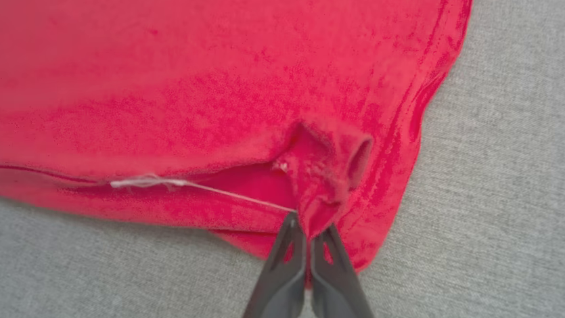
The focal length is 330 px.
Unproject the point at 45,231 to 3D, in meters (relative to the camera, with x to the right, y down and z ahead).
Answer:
(-0.124, 0.038, 0.173)

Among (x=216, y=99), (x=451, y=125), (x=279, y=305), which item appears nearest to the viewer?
(x=279, y=305)

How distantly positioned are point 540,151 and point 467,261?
6.1 centimetres

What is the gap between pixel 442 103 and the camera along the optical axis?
0.16 m

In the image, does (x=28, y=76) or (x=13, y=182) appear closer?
(x=13, y=182)

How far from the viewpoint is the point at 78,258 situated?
6.43 inches

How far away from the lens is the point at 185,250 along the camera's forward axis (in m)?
0.15

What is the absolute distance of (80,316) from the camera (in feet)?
0.50

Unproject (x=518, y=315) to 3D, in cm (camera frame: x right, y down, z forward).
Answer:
(9.1, 6.0, 11.9)

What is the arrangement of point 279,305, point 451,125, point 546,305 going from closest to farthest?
point 279,305 → point 546,305 → point 451,125

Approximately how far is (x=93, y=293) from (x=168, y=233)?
0.05 m

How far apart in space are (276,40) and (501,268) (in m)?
0.16

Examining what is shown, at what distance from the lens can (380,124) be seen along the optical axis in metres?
0.15

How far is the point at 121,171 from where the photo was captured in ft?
0.55

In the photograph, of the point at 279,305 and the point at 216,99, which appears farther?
the point at 216,99

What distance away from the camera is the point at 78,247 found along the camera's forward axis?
165 mm

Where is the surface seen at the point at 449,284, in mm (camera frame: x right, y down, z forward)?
(67, 51, 127)

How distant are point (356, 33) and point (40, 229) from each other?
19.8cm

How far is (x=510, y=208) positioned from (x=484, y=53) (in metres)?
0.08

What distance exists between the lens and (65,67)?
21.0cm

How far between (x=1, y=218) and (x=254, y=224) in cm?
14.9

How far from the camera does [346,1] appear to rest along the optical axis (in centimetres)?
19.8

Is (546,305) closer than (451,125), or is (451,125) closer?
(546,305)
